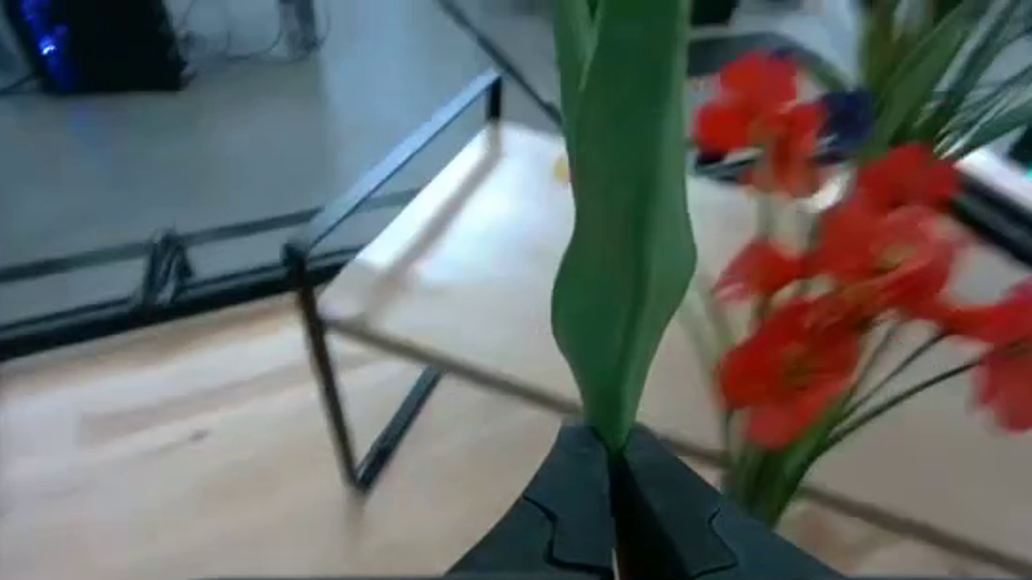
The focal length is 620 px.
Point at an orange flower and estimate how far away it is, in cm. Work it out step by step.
Position in the image: (787, 369)
Endpoints: (748, 410), (831, 327)
Apparent size = √((831 - 748)² + (410 - 327)²) = 117 px
Actual size ≈ 2.8 cm
Distance from the camera = focal length · actual size / apparent size = 620 · 2.8 / 117 = 14.8 cm
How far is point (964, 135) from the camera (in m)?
0.365
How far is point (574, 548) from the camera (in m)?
0.063
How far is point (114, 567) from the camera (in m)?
0.327
